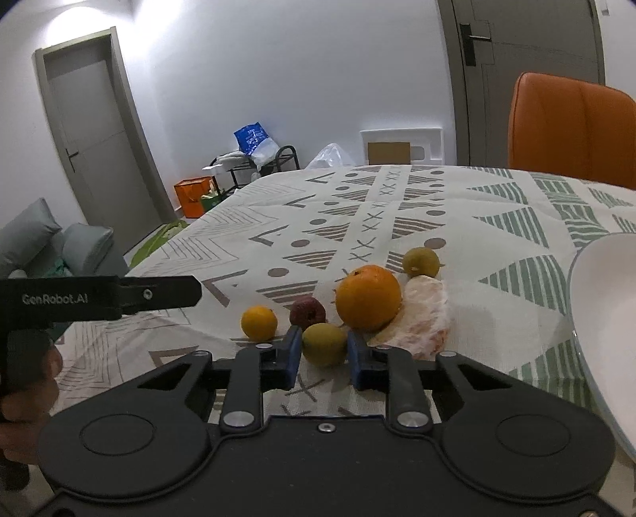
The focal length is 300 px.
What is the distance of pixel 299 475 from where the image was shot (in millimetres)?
42

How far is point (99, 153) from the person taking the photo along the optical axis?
5.811 ft

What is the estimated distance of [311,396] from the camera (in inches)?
6.20

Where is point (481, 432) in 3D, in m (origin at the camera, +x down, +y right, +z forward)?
(0.035, 0.032, 0.048)

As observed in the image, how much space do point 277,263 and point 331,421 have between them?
0.708 feet

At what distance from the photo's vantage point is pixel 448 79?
121.2 cm

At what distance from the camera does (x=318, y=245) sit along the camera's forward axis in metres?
0.278

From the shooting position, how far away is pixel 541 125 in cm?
44.0

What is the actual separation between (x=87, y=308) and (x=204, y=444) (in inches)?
4.08

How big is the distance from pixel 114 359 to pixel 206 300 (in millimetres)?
106

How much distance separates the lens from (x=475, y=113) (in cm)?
125.1

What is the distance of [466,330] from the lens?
169 mm

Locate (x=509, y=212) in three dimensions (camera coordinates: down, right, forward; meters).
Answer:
(-0.050, 0.186, 0.258)

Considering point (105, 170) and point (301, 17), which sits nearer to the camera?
point (301, 17)

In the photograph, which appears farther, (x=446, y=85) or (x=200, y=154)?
(x=200, y=154)

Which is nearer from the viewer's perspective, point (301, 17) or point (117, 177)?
point (301, 17)

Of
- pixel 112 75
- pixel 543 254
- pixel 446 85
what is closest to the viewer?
pixel 543 254

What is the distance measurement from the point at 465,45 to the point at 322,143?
3.407 feet

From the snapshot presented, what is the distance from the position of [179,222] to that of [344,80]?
1.890m

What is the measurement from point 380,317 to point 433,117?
154.0cm

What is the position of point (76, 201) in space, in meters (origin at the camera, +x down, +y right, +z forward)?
(-0.476, -1.939, 1.645)

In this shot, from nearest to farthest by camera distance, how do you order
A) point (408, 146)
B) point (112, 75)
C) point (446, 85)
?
point (446, 85) → point (408, 146) → point (112, 75)

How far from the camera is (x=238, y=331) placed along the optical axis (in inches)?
8.32
